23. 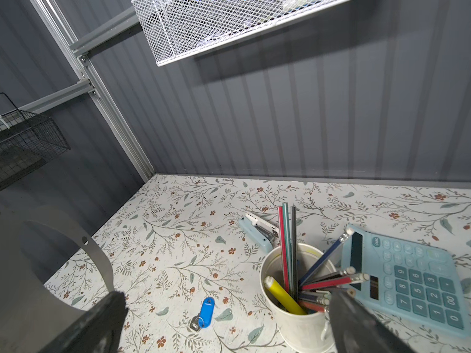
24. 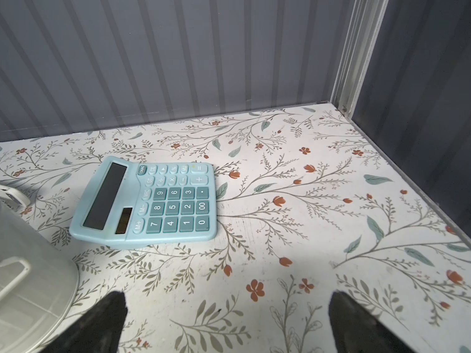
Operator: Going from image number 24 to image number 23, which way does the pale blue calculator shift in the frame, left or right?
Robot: right
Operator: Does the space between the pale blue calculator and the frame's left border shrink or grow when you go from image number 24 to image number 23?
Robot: grow
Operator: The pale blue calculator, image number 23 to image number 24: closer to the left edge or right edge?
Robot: left edge
